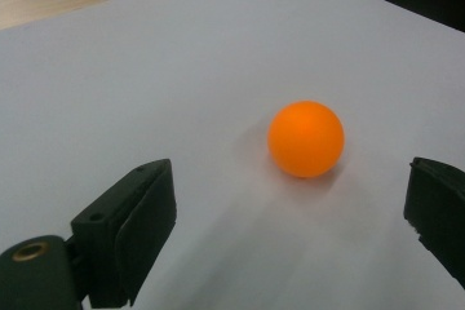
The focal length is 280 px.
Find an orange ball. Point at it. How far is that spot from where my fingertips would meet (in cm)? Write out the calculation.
Where the fingertips would meet: pixel (286, 173), depth ≈ 11.4 cm
Orange ball: pixel (306, 132), depth ≈ 13.1 cm
Forward = object depth - fingertip depth = 13.1 - 11.4 = 1.7 cm
Right of the fingertips ≈ 1.1 cm
Down from the fingertips ≈ -1.8 cm
Straight-line distance = sqrt(forward^2 + right^2 + down^2) = sqrt(1.7^2 + 1.1^2 + (-1.8)^2) = 2.7 cm
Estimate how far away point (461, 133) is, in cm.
19.4
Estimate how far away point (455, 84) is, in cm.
22.9
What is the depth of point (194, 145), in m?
0.16
